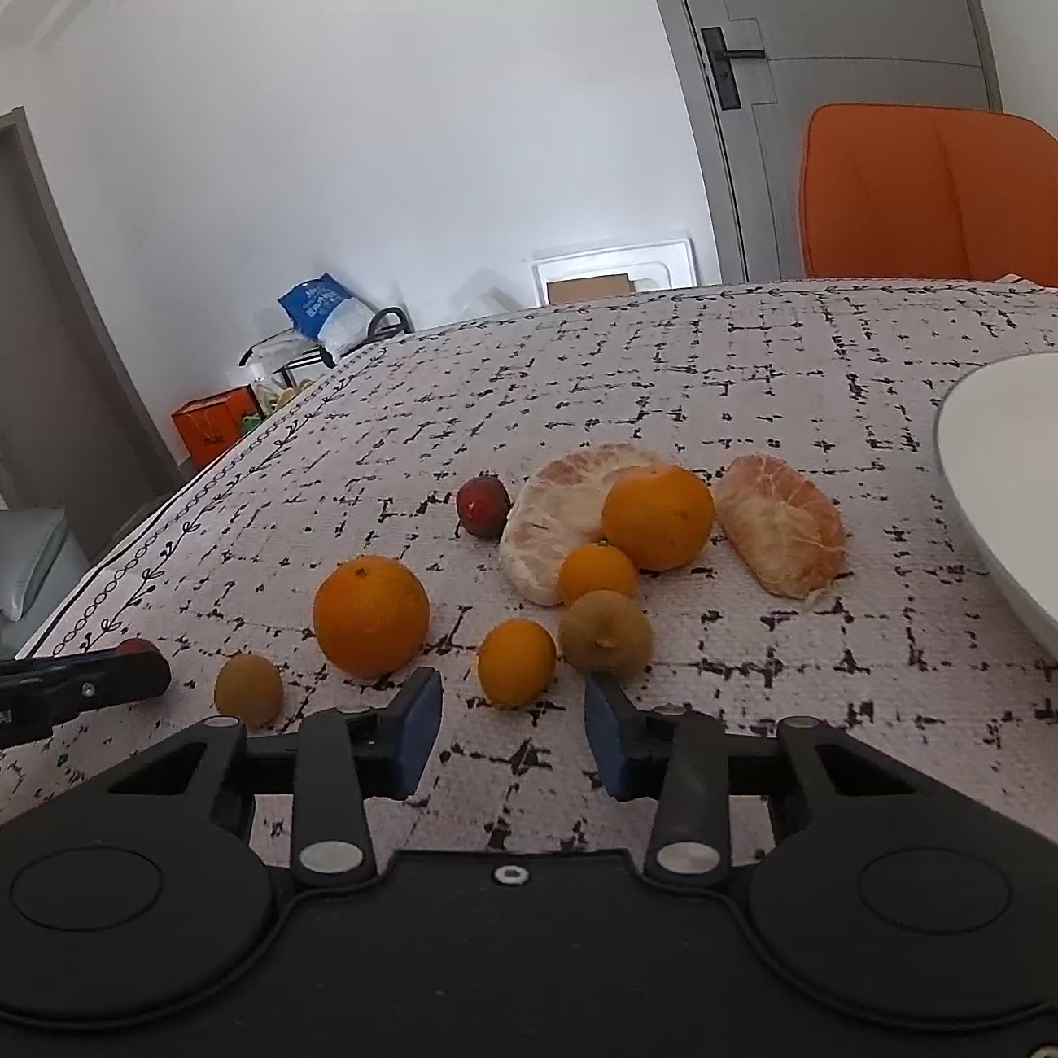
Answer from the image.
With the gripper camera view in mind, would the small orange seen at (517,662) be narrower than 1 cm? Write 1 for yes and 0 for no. 0
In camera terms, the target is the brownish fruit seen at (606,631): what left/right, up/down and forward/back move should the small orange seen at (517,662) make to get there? Right 2.5 cm, then up 1.0 cm, then back 0.6 cm.
